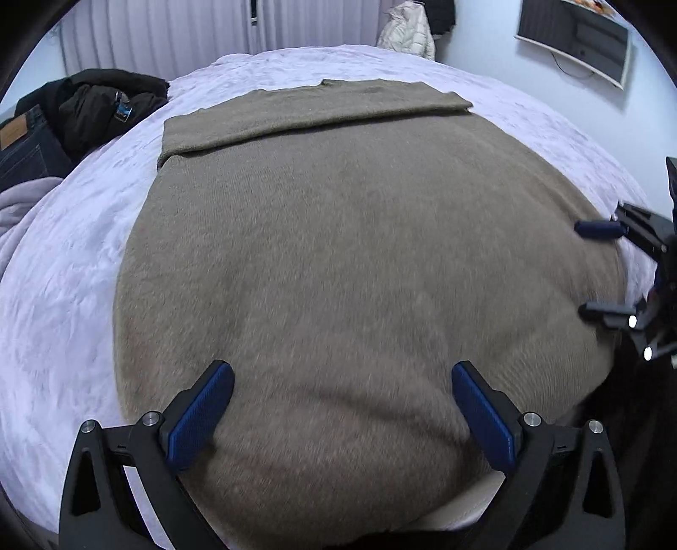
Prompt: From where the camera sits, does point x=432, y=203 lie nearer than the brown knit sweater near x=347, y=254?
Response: No

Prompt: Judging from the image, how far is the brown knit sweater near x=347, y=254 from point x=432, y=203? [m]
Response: My estimate is 0.069 metres.

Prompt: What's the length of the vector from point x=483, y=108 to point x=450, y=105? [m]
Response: 0.154 metres

